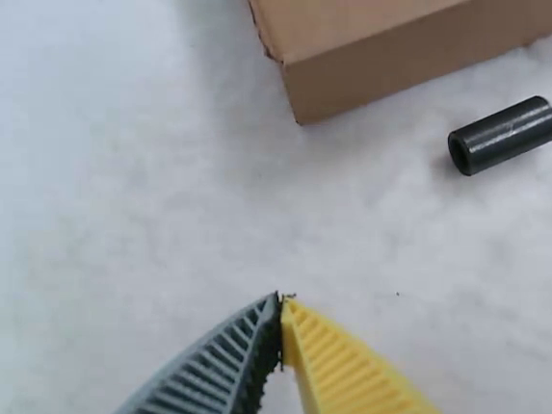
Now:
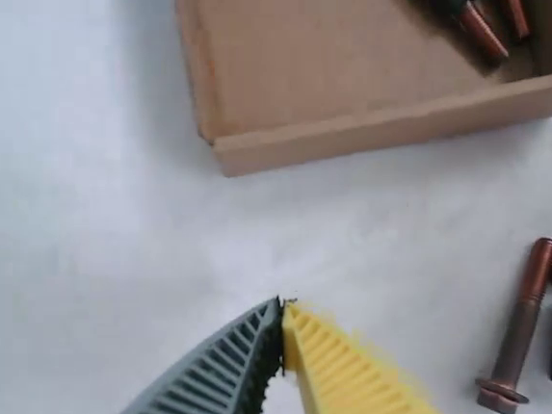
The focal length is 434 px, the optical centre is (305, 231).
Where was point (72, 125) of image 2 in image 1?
[165, 119]
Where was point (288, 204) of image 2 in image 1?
[379, 149]
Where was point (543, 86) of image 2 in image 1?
out of view
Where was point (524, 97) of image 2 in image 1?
out of view
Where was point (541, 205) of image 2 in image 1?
out of view
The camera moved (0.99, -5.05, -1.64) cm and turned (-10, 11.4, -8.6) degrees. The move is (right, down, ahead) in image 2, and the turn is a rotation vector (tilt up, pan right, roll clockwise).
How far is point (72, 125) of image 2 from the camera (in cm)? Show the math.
In image 1: (165, 119)
Lens distortion: small
With the camera's turn undone = (165, 119) rotated by (10, -11.4, 8.6) degrees = (76, -12)
Disparity in y = -12 - 125 = -137 px
Pixels from centre = -12 - 231 = -243 px
Depth = (focal length × move down - pixels from centre × move ahead) / disparity = (434 × (-5.05) - (-243) × (-1.64)) / (-137) = (-2191.7 - 398.52) / (-137) = -2590.22 / (-137) = 18.9 cm
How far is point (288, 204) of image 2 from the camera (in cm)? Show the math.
In image 1: (379, 149)
Lens distortion: small
With the camera's turn undone = (379, 149) rotated by (10, -11.4, 8.6) degrees = (311, 75)
Disparity in y = 75 - 204 = -129 px
Pixels from centre = 75 - 231 = -156 px
Depth = (focal length × move down - pixels from centre × move ahead) / disparity = (434 × (-5.05) - (-156) × (-1.64)) / (-129) = (-2191.7 - 255.84) / (-129) = -2447.54 / (-129) = 19.0 cm
